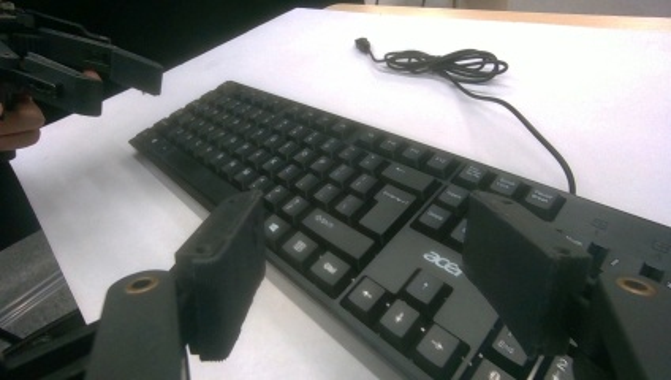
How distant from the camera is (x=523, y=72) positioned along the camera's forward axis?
1.042 feet

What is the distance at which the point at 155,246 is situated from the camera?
0.243 m

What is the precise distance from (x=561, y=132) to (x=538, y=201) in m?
0.100

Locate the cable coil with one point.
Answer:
(448, 62)

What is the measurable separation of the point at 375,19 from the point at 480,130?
12.62 inches

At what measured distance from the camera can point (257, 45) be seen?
1.733 feet

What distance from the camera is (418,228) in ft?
0.610

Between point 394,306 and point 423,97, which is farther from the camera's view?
point 423,97

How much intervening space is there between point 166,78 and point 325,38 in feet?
0.776

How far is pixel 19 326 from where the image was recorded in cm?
104.3

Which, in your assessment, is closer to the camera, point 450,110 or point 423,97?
point 450,110

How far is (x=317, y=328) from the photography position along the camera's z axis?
0.572 ft

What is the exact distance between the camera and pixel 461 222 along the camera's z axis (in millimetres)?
180

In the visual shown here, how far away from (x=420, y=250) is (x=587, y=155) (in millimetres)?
141

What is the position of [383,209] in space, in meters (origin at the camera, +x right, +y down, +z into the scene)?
(0.028, 0.011, 0.196)

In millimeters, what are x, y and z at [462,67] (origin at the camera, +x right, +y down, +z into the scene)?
(121, -116, 323)

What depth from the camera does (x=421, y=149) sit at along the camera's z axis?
0.227m

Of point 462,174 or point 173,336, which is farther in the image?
point 462,174
